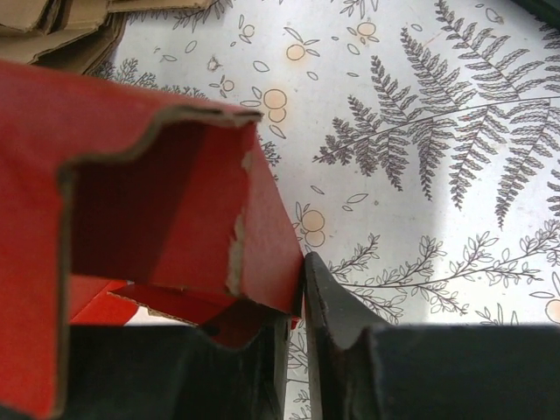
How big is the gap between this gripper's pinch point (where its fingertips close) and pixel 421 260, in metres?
0.053

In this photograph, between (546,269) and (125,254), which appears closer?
(125,254)

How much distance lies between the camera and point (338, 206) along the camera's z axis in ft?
0.547

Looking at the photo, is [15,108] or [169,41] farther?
[169,41]

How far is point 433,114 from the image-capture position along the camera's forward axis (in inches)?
6.32

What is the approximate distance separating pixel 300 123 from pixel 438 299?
98 millimetres

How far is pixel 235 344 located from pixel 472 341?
42 mm

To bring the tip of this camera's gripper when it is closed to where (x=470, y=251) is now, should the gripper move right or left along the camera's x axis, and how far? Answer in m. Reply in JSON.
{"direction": "right", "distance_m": 0.072}

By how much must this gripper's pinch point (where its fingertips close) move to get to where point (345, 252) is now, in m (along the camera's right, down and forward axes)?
(0.022, -0.001, 0.015)

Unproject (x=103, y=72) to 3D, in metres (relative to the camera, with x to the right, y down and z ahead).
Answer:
(-0.091, -0.071, 0.200)

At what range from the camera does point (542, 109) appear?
0.151m

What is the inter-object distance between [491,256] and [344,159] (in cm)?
7.4

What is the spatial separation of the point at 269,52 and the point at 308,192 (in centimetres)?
7.0

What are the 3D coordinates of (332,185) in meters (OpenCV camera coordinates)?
(0.024, -0.011, 0.168)

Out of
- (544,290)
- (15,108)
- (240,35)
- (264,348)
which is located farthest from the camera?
(240,35)

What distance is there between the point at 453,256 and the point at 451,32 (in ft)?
0.320

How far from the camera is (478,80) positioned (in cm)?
15.7

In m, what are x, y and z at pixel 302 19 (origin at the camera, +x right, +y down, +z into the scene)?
(0.011, -0.090, 0.178)

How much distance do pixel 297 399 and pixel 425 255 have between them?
0.275ft

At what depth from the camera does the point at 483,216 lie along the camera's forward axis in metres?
0.152

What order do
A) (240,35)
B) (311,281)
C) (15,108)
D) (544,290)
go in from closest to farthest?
(15,108)
(311,281)
(544,290)
(240,35)

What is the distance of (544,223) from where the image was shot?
0.147 m

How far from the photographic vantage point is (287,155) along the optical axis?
174mm

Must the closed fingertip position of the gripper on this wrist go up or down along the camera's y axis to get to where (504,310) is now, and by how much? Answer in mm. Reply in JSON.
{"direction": "down", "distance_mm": 21}

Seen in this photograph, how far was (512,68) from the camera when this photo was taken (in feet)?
0.507

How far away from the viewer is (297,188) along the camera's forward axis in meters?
0.172

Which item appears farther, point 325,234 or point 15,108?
point 325,234
